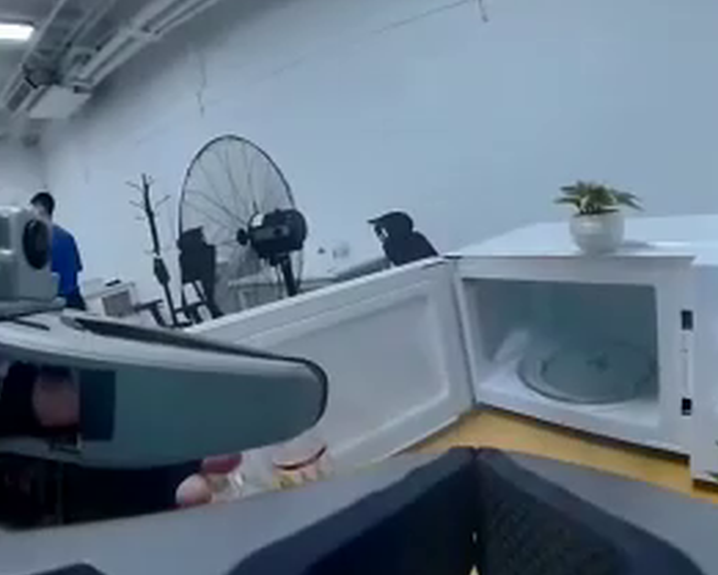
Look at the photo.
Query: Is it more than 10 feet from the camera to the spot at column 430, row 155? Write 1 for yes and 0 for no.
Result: 0
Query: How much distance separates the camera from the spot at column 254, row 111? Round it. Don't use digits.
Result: ten feet
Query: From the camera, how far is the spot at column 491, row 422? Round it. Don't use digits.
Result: two feet
